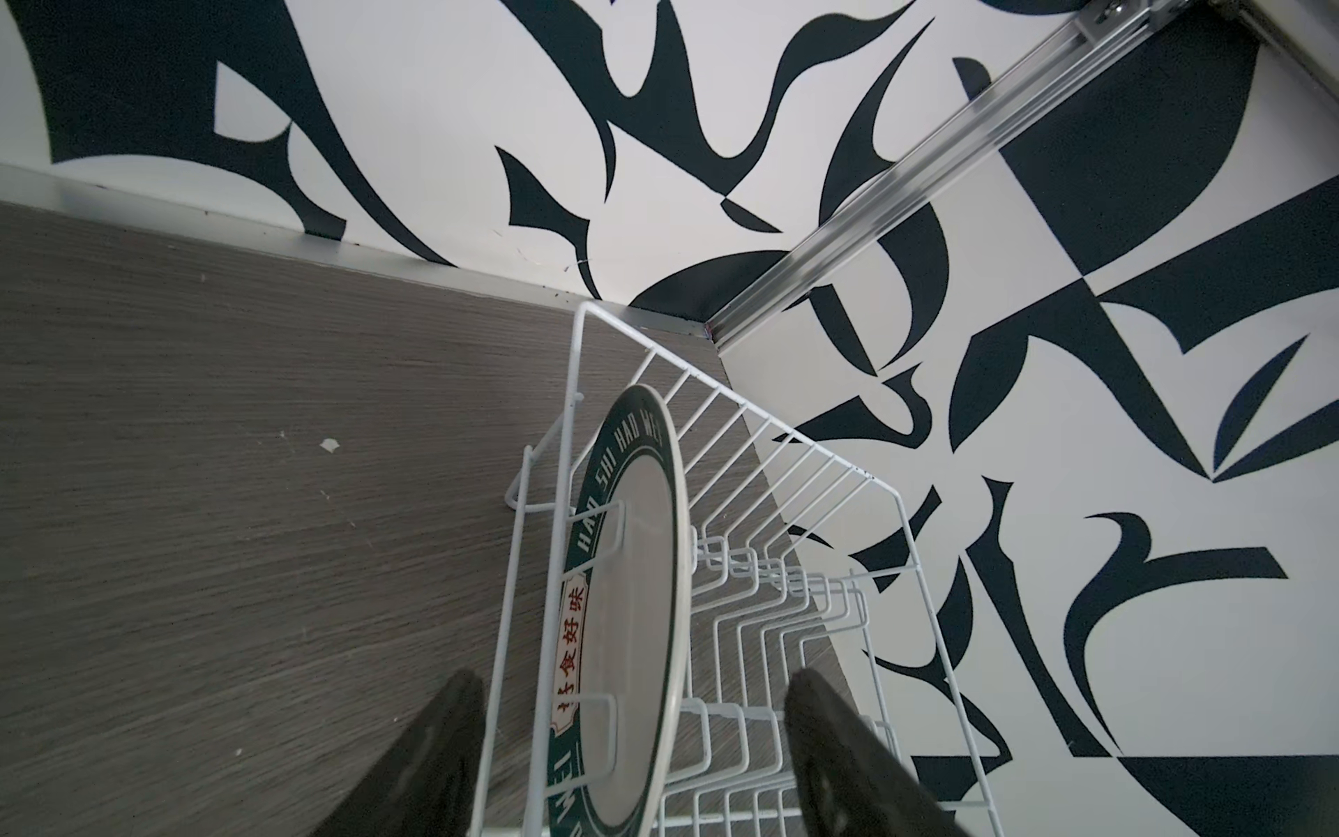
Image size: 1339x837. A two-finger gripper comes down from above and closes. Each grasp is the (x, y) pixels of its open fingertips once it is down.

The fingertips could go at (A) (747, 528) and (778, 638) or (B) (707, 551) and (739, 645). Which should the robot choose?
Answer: A

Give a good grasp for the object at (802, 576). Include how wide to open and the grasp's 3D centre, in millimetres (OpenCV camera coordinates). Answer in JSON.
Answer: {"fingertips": [[748, 543], [773, 620]], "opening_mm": 62, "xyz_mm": [105, 127, 406]}

